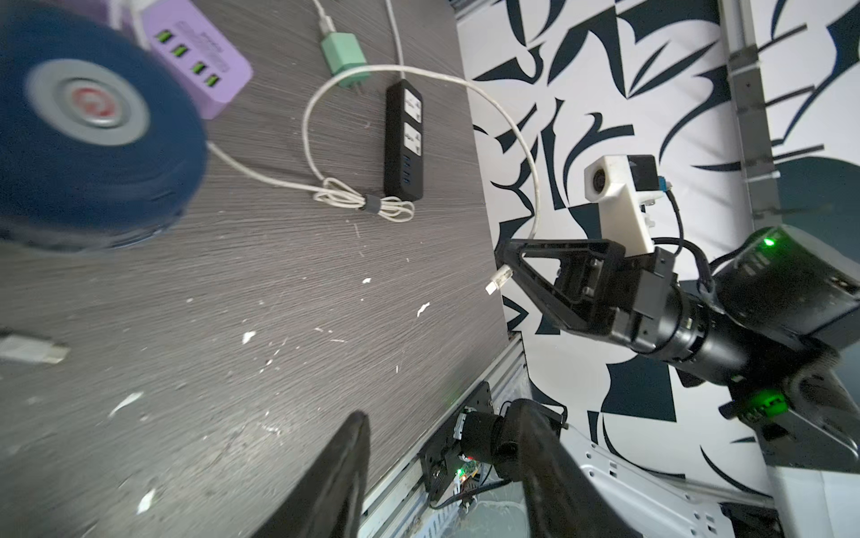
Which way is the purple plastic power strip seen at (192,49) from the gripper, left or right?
Left.
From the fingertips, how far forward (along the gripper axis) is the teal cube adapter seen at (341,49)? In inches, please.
13.5 inches.
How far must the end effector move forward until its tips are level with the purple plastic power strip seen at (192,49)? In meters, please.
0.190 meters.
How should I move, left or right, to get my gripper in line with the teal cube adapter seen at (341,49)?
Left.
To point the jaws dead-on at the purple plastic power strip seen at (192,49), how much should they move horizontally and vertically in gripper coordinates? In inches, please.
Left 6.8 inches, then up 4.6 inches.
